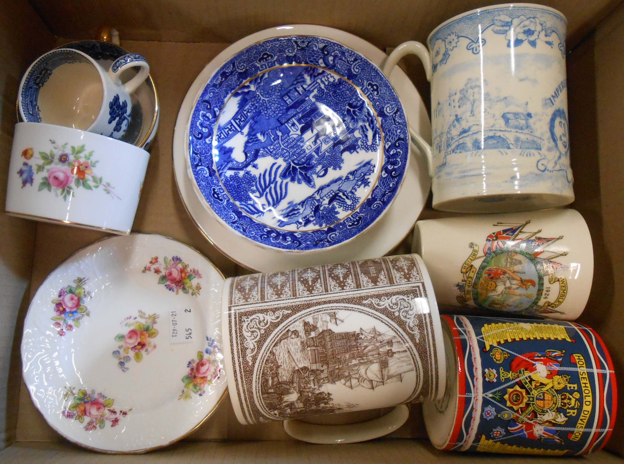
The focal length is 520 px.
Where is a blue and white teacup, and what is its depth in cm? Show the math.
Position in the image: (80, 92)
Edge pixels: (20, 90), (132, 92)
Size in the image = sqrt((132 - 20)^2 + (92 - 90)^2) = 112 px
Physical size: about 7.0 cm
Depth = focal length * physical size / size in the image = 520 * 7.0 / 112 = 32.5 cm
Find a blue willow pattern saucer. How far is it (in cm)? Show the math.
Position in the image: (297, 142)
Edge pixels: (189, 131), (408, 153)
Size in the image = sqrt((408 - 189)^2 + (153 - 131)^2) = 220 px
Physical size: about 14.4 cm
Depth = focal length * physical size / size in the image = 520 * 14.4 / 220 = 34.0 cm
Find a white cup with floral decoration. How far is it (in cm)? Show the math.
Position in the image: (73, 177)
Edge pixels: (8, 165), (140, 191)
Size in the image = sqrt((140 - 8)^2 + (191 - 165)^2) = 135 px
Physical size: about 7.5 cm
Depth = focal length * physical size / size in the image = 520 * 7.5 / 135 = 28.9 cm
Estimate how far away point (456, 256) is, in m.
0.324
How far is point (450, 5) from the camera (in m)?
0.331
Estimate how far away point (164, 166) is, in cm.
36.8
